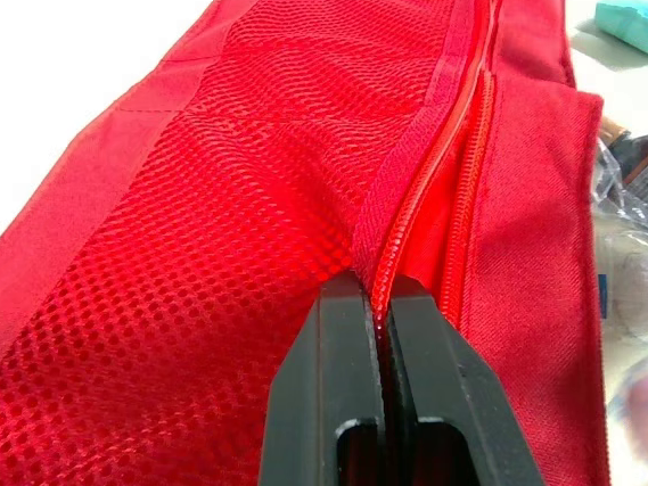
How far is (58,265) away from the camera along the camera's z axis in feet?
0.390

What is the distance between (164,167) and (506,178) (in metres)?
0.098

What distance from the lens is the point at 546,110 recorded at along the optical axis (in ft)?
0.468

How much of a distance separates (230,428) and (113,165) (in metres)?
0.090

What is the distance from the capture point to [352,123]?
0.129 meters

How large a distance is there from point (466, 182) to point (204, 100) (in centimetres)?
9.0

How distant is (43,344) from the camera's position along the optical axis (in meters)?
0.106

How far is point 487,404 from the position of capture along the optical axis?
60 mm

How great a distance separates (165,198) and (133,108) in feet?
0.149

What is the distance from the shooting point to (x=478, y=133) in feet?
0.411

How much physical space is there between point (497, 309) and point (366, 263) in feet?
0.127

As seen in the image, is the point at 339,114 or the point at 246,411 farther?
the point at 339,114

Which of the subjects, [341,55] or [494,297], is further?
[341,55]

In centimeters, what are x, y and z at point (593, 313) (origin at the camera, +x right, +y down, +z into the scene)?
(6.7, 1.8, 11.1)

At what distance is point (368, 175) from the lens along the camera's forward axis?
10.9 cm

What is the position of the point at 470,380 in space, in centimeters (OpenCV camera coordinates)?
(2.1, 1.9, 6.3)

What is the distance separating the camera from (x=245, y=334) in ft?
0.336

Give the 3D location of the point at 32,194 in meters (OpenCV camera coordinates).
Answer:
(-0.090, -0.015, 0.137)

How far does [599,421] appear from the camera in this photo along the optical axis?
10.0 centimetres

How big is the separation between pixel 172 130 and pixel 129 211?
0.105 feet
